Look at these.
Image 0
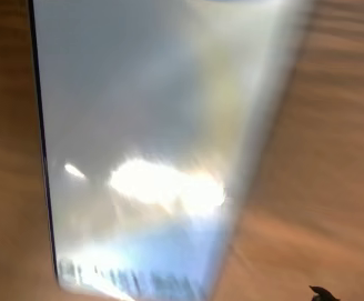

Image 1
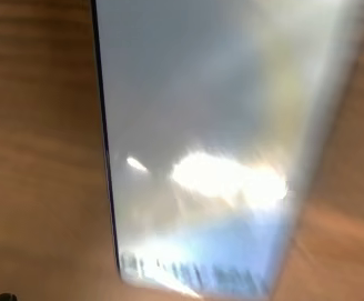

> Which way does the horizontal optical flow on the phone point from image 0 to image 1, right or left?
Right
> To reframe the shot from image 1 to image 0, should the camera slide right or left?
Right
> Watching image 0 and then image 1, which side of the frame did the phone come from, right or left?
Left
